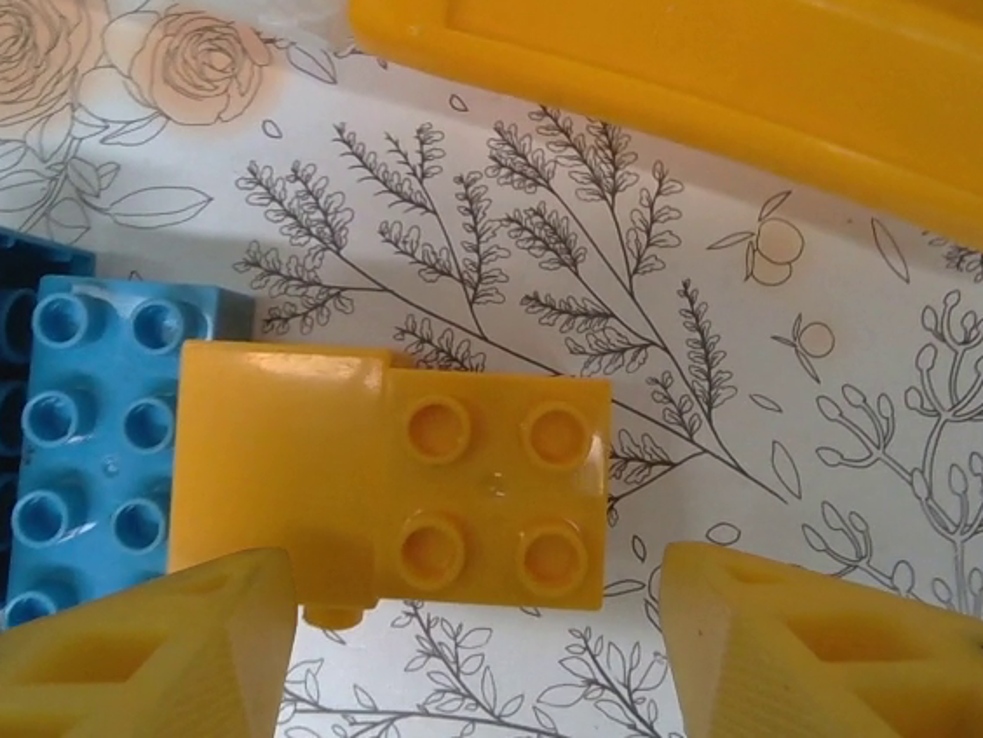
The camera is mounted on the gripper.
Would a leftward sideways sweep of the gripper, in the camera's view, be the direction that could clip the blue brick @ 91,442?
yes
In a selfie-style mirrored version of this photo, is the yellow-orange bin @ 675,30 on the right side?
no
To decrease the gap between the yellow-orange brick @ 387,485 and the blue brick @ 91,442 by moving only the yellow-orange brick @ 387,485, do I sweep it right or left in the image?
left
